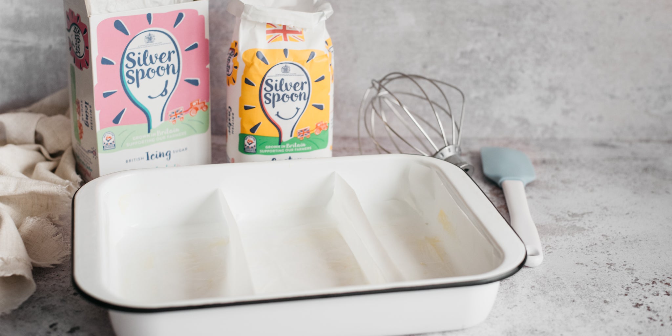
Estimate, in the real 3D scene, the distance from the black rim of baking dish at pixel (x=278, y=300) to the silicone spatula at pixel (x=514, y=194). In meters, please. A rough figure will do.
0.35 m.

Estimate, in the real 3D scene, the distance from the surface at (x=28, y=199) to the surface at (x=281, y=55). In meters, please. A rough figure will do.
0.26 m.

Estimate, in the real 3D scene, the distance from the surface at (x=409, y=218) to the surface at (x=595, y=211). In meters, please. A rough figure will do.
0.21 m.

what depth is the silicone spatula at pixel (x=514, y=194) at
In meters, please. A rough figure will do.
0.85 m.

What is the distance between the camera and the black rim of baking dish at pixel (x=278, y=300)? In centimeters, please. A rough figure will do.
59 cm.

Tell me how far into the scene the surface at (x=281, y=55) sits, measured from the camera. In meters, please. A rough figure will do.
0.79 m.

